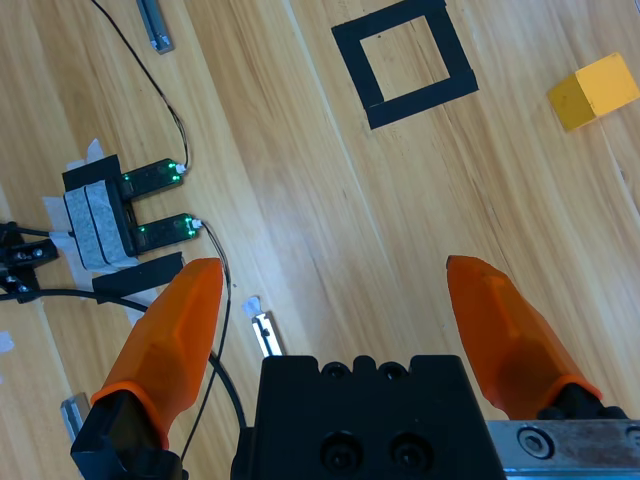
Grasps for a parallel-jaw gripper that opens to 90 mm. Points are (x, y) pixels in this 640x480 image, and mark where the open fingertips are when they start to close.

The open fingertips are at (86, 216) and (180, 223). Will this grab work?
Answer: No

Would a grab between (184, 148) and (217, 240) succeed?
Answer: No

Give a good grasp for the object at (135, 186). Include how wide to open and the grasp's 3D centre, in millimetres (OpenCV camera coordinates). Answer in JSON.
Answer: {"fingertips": [[123, 171], [152, 264]], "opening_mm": 90, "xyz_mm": [-166, -28, 356]}

